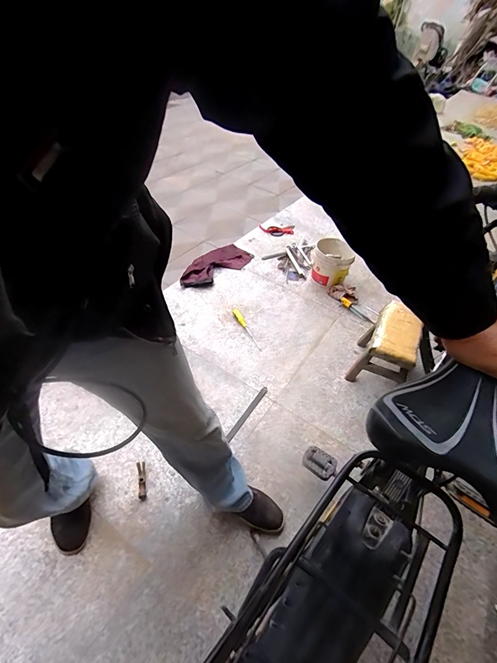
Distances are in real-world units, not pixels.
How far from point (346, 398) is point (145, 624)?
0.901m

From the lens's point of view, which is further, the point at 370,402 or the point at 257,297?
the point at 257,297

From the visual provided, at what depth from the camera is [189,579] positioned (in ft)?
2.829

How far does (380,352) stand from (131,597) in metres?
0.990

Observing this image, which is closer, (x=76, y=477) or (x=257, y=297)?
(x=76, y=477)

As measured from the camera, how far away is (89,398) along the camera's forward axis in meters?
1.189

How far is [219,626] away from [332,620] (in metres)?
0.659

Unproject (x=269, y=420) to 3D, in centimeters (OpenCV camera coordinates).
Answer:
(7.4, 31.6, 119.3)

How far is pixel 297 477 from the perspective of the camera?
1.063 metres

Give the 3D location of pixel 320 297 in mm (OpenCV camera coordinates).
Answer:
(364, -169, 1691)

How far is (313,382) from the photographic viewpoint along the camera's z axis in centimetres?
133.2

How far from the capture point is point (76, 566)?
863 mm

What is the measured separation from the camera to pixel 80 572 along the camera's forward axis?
855mm

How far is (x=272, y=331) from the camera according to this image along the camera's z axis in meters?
1.499

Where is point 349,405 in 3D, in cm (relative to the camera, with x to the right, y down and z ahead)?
(38.0, 27.9, 126.0)

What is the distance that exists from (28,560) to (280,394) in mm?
871

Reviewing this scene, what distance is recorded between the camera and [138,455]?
3.536 ft

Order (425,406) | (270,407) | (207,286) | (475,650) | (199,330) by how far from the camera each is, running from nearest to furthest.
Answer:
(425,406) → (475,650) → (270,407) → (199,330) → (207,286)

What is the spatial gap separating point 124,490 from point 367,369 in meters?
0.935

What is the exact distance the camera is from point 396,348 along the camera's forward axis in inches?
44.78

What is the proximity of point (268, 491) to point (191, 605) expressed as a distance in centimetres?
33.6

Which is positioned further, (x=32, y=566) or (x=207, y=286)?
(x=207, y=286)

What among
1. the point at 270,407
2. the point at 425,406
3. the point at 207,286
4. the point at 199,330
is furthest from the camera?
the point at 207,286
